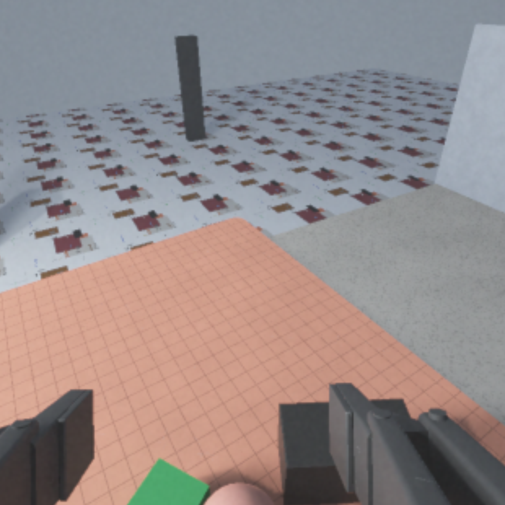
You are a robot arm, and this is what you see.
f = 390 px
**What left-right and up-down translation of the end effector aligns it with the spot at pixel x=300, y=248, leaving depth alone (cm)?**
Right: 7.8 centimeters / up: 4.7 centimeters.

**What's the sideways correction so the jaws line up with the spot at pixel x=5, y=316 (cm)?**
Left: 20.2 centimeters.

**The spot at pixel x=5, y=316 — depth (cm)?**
Approx. 35.0 centimeters.

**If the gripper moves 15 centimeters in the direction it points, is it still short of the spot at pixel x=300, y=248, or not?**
Yep.

